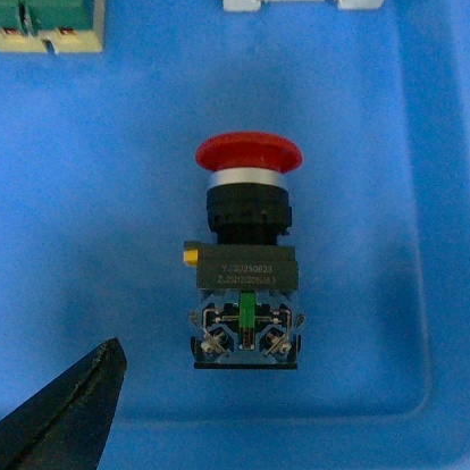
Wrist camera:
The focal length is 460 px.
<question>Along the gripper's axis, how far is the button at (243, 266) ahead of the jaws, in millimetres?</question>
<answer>About 43 mm</answer>
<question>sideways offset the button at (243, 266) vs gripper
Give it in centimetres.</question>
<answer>Left: 1.4 cm</answer>
